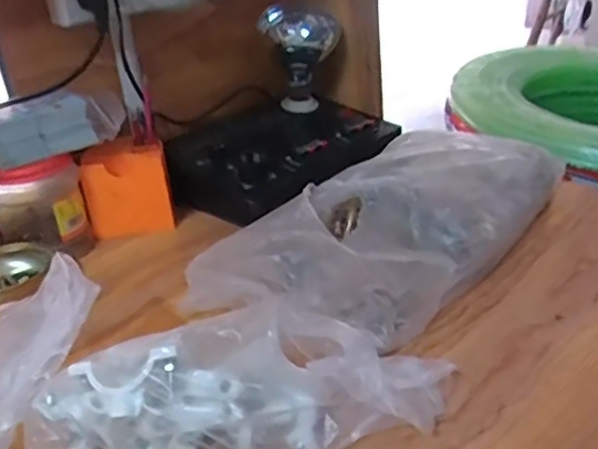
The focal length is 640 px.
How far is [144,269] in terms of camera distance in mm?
705

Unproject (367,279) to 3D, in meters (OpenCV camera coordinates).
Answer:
(0.059, 0.047, 0.548)

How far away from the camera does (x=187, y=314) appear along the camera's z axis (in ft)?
1.978

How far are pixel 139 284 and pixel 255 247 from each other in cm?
16.3

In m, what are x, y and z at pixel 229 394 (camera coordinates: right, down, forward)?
(-0.047, 0.114, 0.426)

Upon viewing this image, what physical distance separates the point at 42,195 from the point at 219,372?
16.51 inches

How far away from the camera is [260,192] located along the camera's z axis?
0.768 m

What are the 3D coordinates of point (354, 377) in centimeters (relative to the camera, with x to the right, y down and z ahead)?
(3.7, 10.2, 42.4)

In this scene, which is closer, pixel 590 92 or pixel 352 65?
pixel 352 65

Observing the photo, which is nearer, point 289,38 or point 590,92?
point 289,38

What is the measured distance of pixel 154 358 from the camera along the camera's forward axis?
0.423 meters

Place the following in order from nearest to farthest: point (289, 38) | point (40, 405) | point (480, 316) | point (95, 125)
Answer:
point (40, 405) < point (480, 316) < point (95, 125) < point (289, 38)

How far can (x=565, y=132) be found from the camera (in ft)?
3.080

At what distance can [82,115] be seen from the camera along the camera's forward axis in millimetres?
716

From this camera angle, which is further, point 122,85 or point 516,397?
point 122,85

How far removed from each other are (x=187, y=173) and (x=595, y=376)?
540 mm

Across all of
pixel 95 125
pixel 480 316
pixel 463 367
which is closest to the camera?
pixel 463 367

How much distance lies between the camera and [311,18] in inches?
37.05

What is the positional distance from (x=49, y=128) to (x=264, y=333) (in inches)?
16.46

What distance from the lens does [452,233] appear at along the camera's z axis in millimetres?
618

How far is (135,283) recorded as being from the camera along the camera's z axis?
68.5 cm

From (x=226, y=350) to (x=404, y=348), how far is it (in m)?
0.200

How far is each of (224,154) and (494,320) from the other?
1.327 feet
